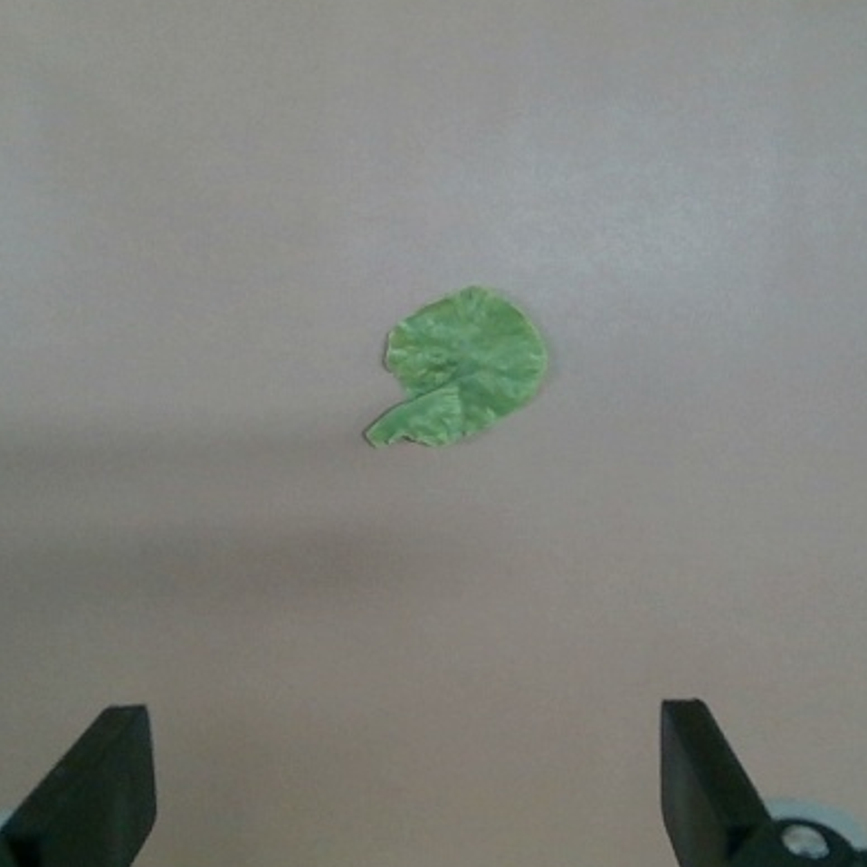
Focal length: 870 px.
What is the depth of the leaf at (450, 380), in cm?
64.6
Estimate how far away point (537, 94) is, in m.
0.627
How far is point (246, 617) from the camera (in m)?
0.665
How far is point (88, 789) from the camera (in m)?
0.124
